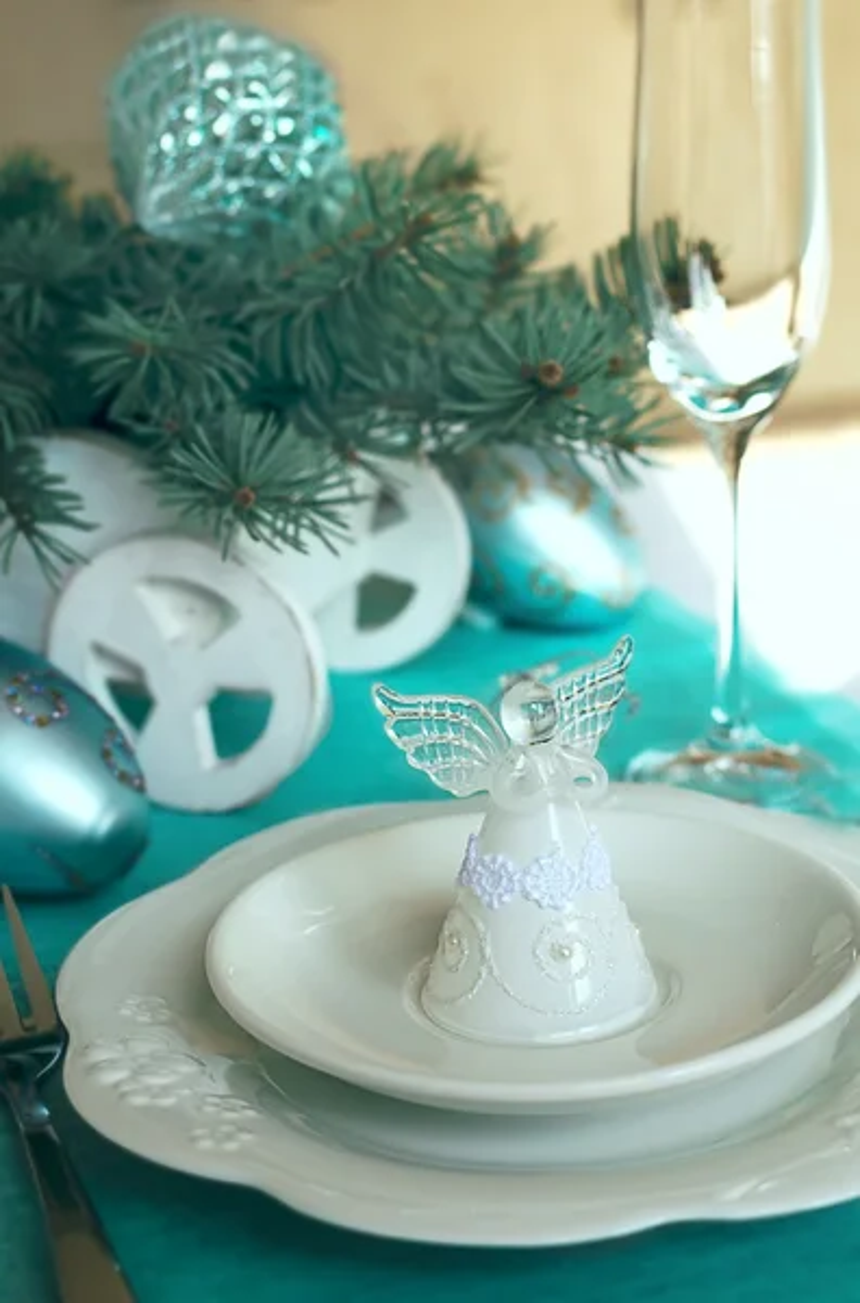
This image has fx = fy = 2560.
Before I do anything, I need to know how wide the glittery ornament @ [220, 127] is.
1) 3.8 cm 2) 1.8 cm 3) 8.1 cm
3
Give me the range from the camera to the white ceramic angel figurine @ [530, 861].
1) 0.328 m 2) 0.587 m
2
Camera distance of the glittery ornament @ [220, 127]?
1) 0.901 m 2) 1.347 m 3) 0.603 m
1
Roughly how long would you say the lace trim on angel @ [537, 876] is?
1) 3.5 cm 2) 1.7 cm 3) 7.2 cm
1
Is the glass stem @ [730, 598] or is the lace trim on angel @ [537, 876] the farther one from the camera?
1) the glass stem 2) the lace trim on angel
1
